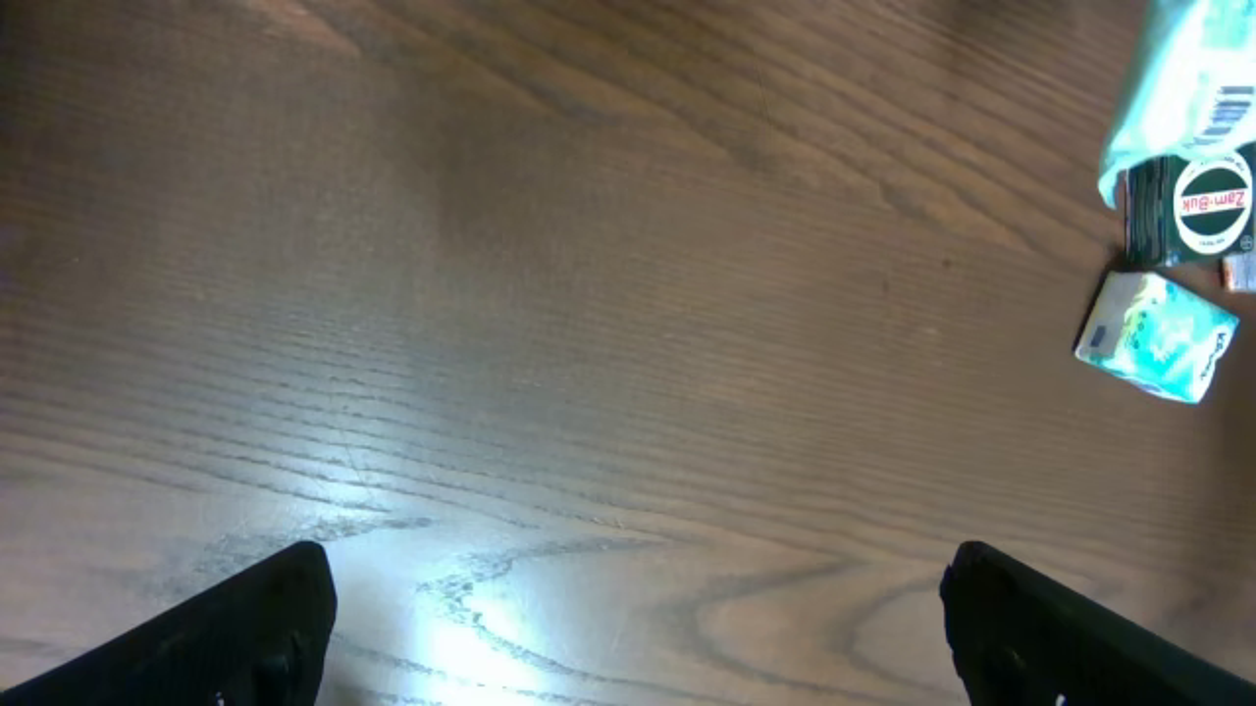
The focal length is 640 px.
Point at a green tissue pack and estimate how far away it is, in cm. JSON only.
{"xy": [1158, 334], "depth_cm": 34.8}
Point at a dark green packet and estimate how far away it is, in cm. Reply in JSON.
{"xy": [1188, 197], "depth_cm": 34.1}
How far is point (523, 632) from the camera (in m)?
0.297
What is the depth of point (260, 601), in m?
0.081
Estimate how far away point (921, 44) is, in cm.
30.9
